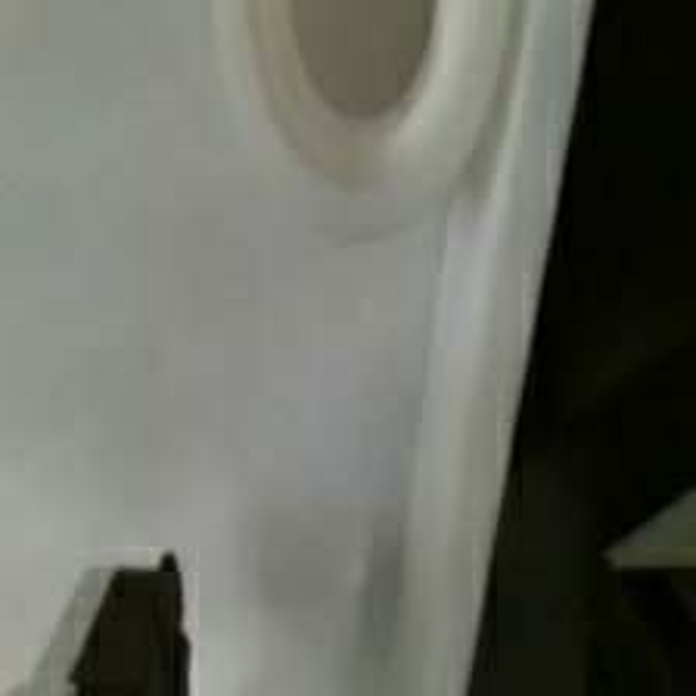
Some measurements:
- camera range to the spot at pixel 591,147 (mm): 87
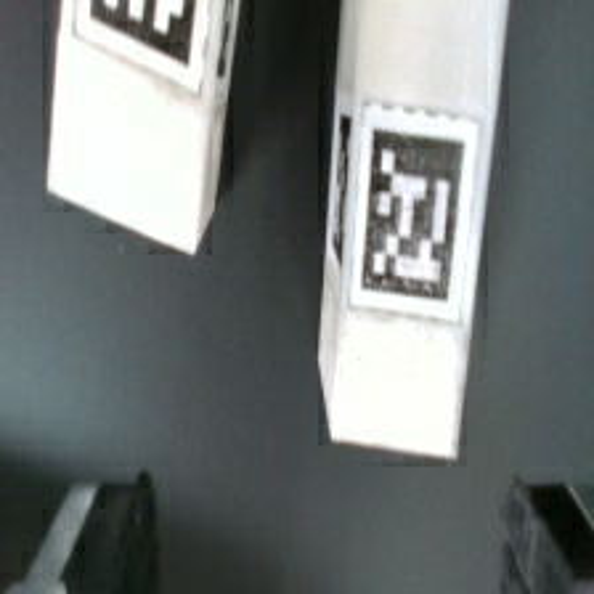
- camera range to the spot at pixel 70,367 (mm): 122
